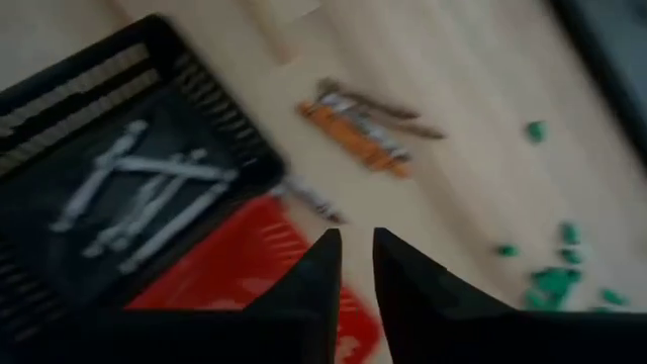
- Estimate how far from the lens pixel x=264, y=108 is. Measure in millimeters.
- 243 millimeters
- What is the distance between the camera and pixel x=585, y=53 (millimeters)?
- 371 millimeters
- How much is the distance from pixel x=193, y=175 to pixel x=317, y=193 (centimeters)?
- 8.9 centimeters
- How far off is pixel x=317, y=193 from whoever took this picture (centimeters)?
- 24.9 centimeters
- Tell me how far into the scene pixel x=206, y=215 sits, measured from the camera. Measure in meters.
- 0.213 meters
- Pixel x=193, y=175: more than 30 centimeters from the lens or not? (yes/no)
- No
